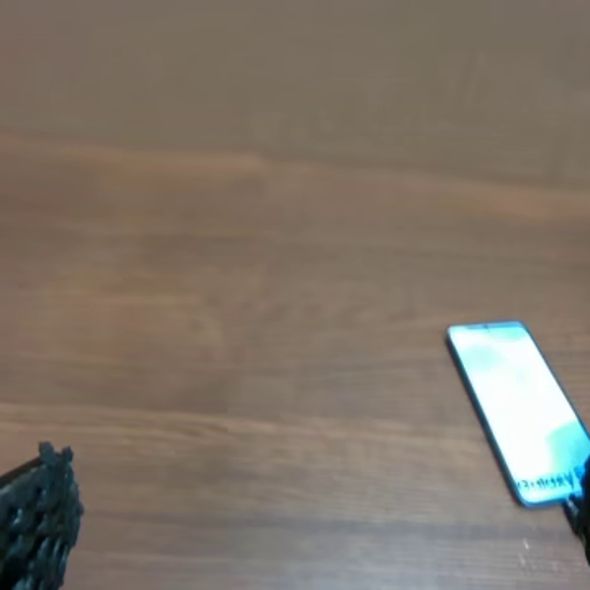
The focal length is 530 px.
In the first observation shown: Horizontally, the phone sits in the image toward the right.
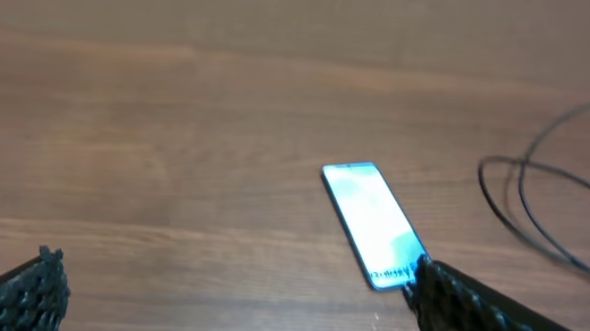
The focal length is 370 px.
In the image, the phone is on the right.
